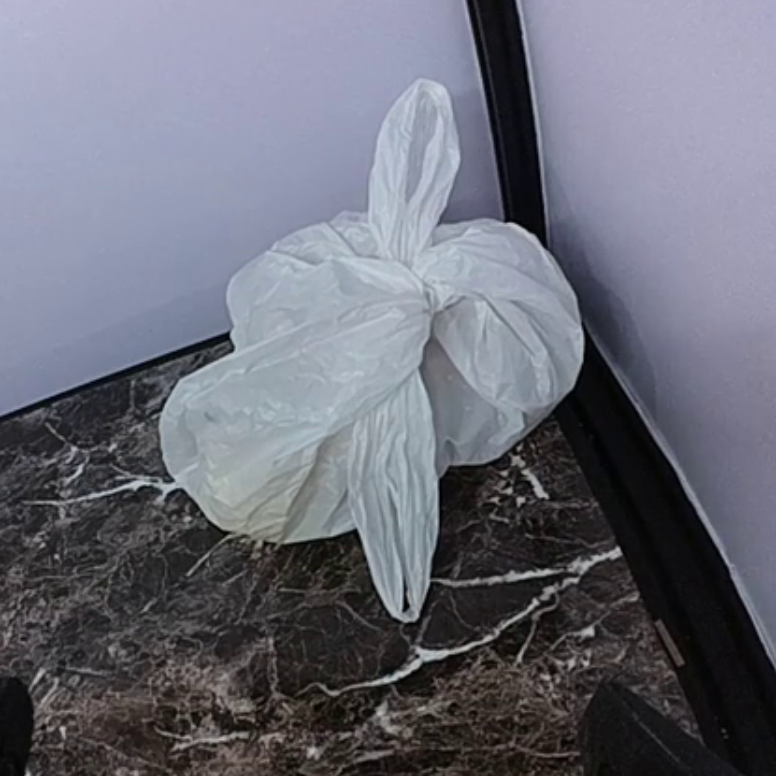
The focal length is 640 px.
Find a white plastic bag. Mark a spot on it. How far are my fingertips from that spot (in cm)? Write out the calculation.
Where the fingertips would meet: at (309, 726), depth ≈ 9.4 cm
White plastic bag: at (287, 401), depth ≈ 32.5 cm
Ahead = object depth - fingertip depth = 32.5 - 9.4 = 23.1 cm
Right of the fingertips ≈ -1.0 cm
Down from the fingertips ≈ -5.2 cm
Distance = √(ahead² + right² + down²) = √(23.1² + (-1.0)² + (-5.2)²) = 23.7 cm
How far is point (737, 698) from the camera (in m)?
0.26
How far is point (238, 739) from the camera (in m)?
0.32
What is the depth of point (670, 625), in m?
0.29
